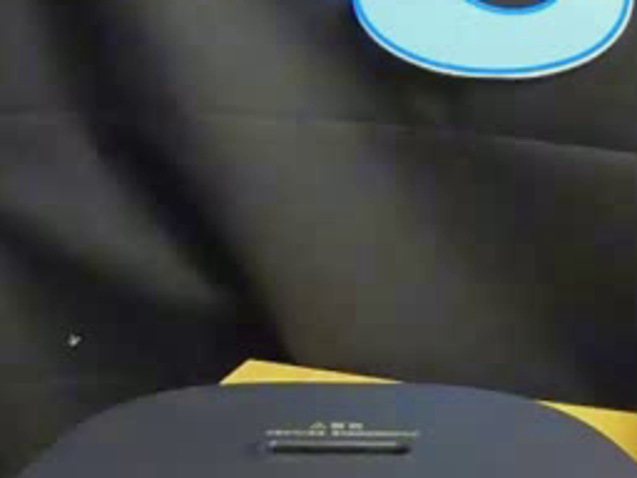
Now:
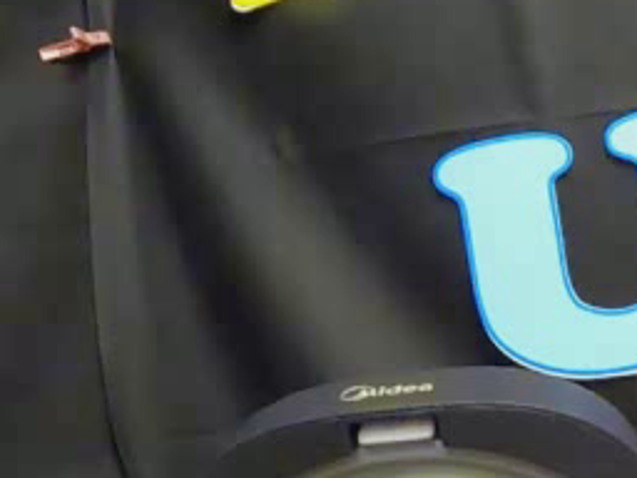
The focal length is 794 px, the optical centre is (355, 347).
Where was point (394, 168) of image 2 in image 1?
out of view
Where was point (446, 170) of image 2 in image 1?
out of view
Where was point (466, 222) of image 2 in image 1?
out of view
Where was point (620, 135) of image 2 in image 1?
out of view
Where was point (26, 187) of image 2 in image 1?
out of view
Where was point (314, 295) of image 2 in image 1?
out of view
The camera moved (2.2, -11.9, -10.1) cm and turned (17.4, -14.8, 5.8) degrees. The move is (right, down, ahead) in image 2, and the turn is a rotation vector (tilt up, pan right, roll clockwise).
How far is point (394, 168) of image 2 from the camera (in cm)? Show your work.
Match in image 1: out of view, so can't triangulate
Depth ≈ 92.4 cm
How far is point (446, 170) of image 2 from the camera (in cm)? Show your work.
Match in image 1: out of view, so can't triangulate
Depth ≈ 89.7 cm
